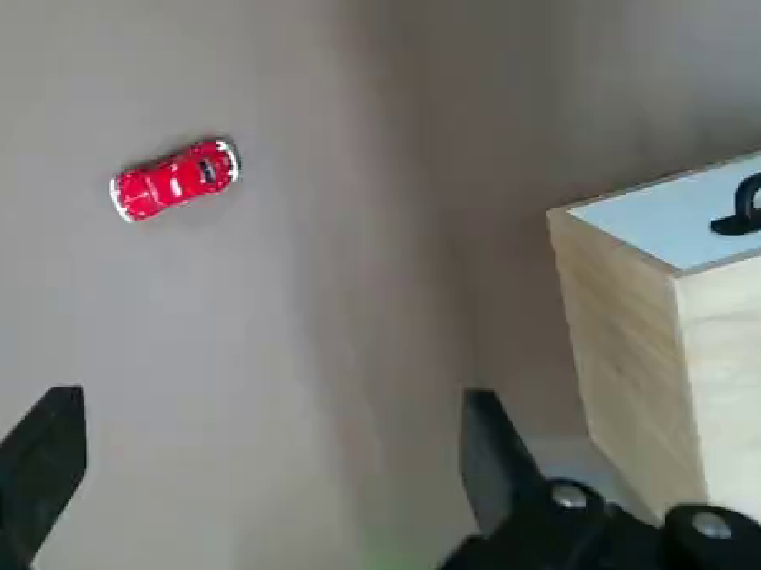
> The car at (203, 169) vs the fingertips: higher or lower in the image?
higher
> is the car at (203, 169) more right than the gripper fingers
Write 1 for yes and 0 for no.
0
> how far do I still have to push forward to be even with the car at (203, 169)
about 42.7 cm
